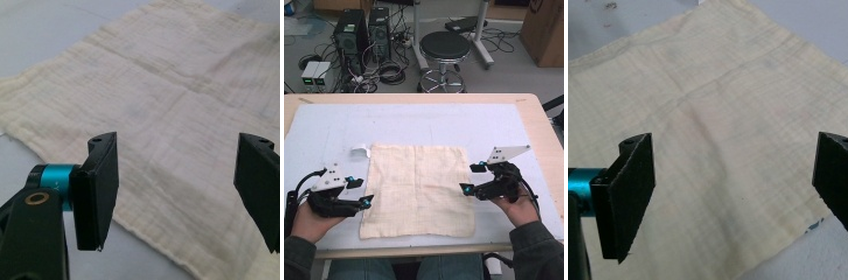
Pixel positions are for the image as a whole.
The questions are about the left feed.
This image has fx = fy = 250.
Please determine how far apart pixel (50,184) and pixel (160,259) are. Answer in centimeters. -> 9.7 centimeters
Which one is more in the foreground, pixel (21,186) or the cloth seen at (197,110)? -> Pixel (21,186)
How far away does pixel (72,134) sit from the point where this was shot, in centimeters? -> 21.0 centimeters
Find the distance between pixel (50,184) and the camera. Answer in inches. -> 3.1 inches
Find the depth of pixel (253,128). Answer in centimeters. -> 20.9 centimeters
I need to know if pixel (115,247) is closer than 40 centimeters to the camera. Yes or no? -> Yes
